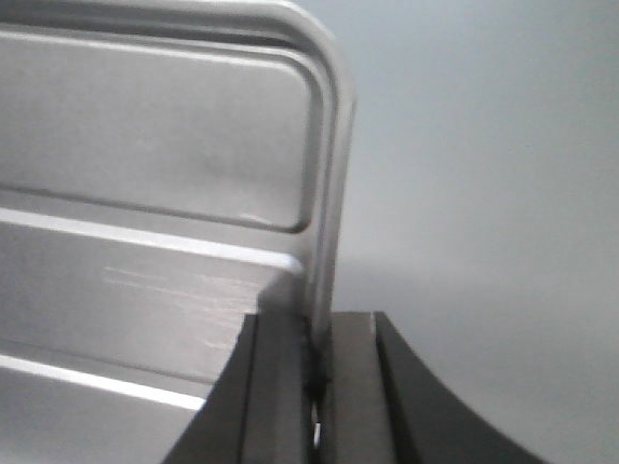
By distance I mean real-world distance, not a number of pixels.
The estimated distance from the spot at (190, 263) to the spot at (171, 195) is 1.7 cm.
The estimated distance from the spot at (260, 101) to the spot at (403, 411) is 6.4 cm.
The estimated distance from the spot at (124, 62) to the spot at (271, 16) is 3.5 cm.
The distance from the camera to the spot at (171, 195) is 12.0 cm.
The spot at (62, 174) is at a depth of 12.3 cm.
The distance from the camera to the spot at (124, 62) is 11.1 cm.
